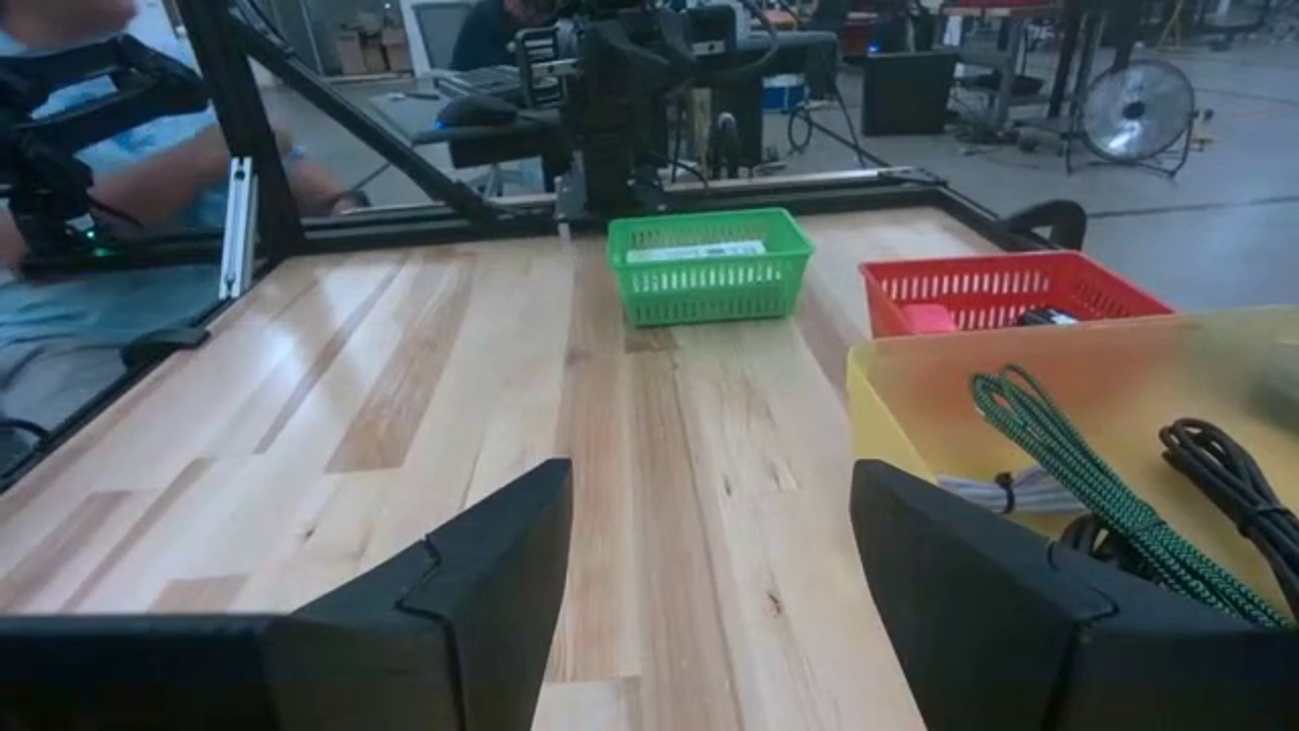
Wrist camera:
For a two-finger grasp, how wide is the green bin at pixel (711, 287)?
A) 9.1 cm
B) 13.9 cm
B

